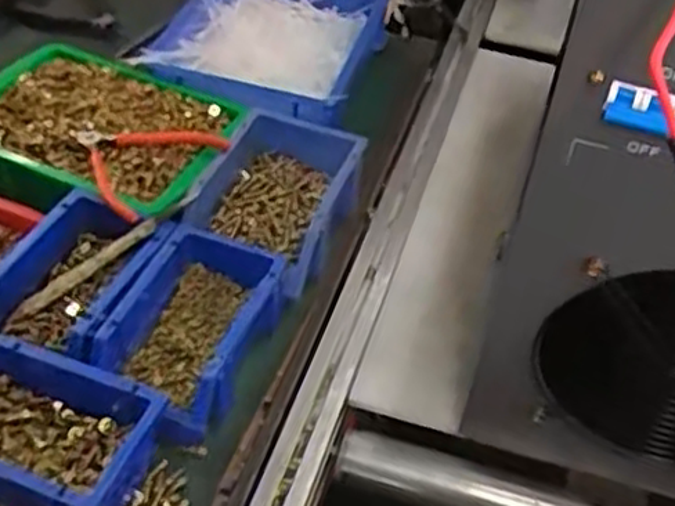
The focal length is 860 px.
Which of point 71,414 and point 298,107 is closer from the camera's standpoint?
point 71,414

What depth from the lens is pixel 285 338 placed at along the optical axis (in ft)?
2.46

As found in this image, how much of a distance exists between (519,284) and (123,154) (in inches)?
16.07

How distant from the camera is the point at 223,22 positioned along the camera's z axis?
991mm

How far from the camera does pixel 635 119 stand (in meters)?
0.46

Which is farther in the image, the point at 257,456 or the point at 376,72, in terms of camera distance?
the point at 376,72

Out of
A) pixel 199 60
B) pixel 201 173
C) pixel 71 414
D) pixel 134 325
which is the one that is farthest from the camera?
pixel 199 60

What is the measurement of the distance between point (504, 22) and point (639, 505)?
27.96 inches

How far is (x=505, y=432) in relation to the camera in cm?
71.3

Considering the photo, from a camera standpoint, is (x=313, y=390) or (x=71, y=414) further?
(x=313, y=390)

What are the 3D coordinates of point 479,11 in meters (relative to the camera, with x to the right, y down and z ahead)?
(0.202, -0.344, 1.219)

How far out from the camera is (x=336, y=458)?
2.397 feet

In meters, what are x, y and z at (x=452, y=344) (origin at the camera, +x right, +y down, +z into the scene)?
(0.106, 0.085, 0.788)

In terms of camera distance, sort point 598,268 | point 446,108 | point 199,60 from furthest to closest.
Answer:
point 446,108, point 199,60, point 598,268

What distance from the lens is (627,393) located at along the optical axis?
61.0 centimetres

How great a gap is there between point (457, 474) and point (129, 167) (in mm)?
408

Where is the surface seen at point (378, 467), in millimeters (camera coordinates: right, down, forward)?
(34, 180, 720)

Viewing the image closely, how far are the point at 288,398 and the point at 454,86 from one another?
558 mm

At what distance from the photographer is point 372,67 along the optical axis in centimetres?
110.8

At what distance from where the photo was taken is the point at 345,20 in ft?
3.46

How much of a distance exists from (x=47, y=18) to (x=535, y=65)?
62.9 centimetres

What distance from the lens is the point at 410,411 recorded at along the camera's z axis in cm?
73.8

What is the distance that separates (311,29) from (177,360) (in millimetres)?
473
